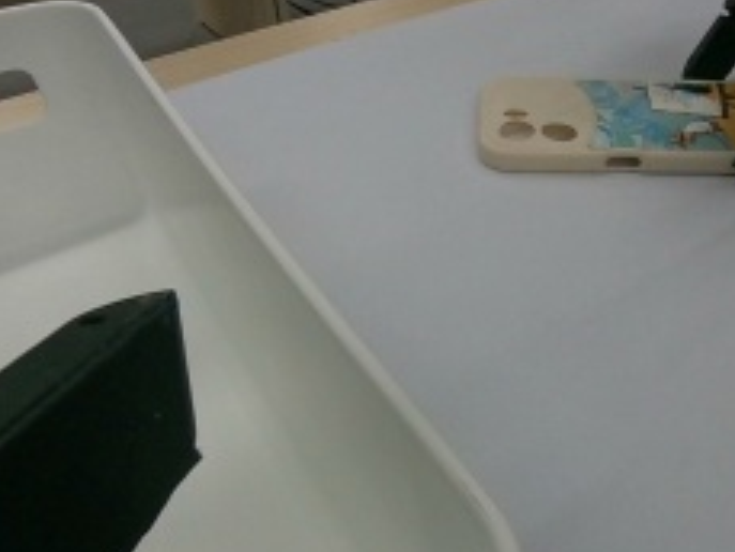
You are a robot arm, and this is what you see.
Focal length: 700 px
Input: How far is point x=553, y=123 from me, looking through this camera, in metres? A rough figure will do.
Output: 0.34 metres
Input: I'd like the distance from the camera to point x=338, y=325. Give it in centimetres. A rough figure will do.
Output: 14 centimetres
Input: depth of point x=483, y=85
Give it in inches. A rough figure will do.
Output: 16 inches
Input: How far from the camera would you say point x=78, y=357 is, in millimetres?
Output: 76 millimetres
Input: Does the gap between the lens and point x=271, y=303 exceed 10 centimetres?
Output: yes
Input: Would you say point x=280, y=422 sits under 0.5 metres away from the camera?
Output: yes
